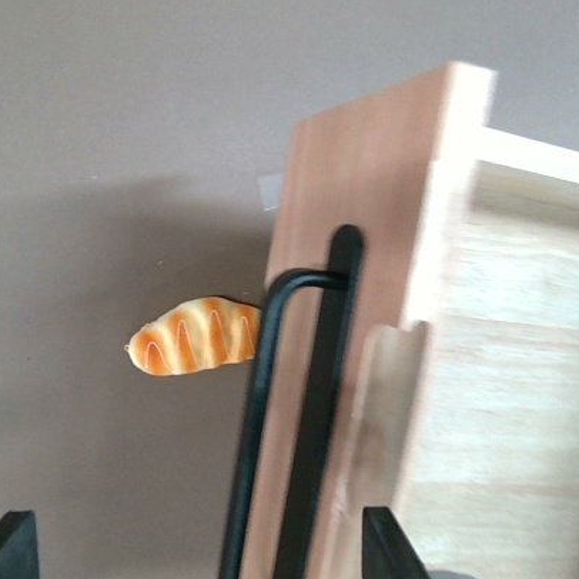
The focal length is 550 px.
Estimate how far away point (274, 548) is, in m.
0.259
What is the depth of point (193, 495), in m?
0.521
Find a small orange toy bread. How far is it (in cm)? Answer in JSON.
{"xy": [194, 335], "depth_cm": 45.8}
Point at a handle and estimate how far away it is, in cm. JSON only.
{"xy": [313, 439], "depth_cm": 23.5}
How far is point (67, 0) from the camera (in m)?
0.420
